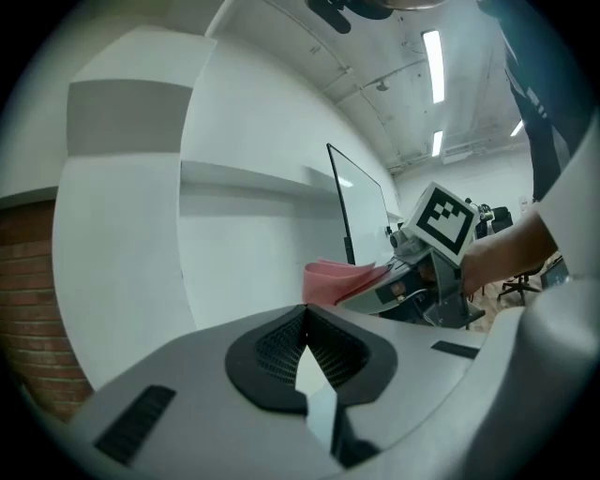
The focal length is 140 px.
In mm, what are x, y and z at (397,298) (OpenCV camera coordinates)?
(102, 63, 124)

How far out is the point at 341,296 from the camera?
161mm

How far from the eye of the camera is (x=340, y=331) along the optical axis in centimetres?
6.9

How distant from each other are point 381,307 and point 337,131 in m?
1.770

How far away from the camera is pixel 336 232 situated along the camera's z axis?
119.0 centimetres

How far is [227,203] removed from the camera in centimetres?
59.1

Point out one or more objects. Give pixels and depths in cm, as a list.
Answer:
- cloth (333, 280): 15.3 cm

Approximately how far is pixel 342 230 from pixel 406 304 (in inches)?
46.09

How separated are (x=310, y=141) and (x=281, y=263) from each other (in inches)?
34.14

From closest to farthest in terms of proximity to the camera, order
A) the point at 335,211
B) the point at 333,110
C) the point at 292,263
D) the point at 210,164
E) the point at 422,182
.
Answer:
the point at 210,164 < the point at 292,263 < the point at 335,211 < the point at 333,110 < the point at 422,182

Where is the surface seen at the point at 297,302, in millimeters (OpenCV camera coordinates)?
(-17, 374, 787)

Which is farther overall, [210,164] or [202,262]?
[202,262]

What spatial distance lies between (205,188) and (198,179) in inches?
2.15

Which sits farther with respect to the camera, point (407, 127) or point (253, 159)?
point (407, 127)

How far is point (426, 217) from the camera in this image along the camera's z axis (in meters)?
0.109

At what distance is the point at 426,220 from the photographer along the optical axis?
0.108 metres

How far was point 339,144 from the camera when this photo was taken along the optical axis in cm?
128.8

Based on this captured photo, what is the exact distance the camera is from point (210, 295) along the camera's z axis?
48.4 cm
